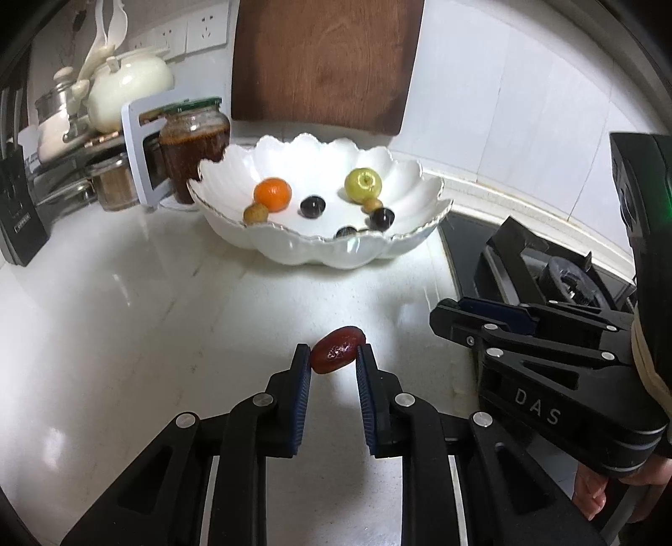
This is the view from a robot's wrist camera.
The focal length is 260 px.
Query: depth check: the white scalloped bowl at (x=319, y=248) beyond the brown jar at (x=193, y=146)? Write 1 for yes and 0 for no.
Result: 0
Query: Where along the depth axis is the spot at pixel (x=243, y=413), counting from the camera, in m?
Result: It's roughly 0.069 m from the lens.
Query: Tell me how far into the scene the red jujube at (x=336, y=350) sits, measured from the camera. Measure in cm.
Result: Roughly 11.9 cm.
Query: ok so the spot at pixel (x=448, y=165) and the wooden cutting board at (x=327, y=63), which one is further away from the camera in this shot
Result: the spot at pixel (x=448, y=165)
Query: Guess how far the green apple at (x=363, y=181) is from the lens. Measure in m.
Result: 0.297 m.
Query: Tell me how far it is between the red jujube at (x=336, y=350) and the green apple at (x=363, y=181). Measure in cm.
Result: Straight line: 24.0 cm.
